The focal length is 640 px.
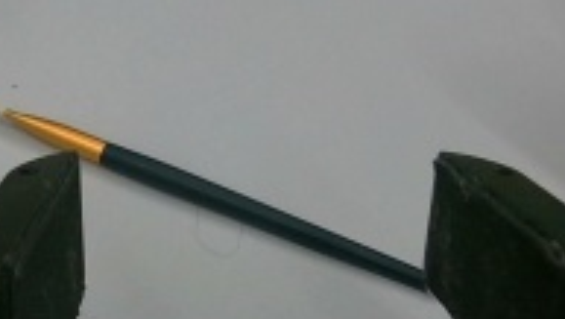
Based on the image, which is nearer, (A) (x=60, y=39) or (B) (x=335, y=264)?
(B) (x=335, y=264)

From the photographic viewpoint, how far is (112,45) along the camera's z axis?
235 mm

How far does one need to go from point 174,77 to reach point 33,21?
2.41 inches

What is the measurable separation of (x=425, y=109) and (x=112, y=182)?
0.388ft

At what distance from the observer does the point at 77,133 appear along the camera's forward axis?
19.1 centimetres

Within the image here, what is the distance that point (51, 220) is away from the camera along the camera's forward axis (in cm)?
7.8

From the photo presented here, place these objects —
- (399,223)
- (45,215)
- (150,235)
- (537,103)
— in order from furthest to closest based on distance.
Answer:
(537,103) > (399,223) > (150,235) > (45,215)

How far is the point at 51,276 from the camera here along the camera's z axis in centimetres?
7.7

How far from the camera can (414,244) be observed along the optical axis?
0.200 m

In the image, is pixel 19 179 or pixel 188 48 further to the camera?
pixel 188 48

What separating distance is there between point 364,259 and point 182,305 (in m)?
0.054

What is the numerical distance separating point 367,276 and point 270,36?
0.359ft

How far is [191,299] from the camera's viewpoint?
17.2 centimetres

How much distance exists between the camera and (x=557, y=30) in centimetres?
29.2

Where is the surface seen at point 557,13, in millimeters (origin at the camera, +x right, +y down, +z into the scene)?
(121, -65, 300)

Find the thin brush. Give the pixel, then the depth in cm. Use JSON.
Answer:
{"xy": [212, 191], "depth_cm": 18.9}

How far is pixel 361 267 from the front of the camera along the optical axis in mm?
188

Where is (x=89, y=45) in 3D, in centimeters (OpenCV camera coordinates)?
(-7.3, -4.3, 23.3)
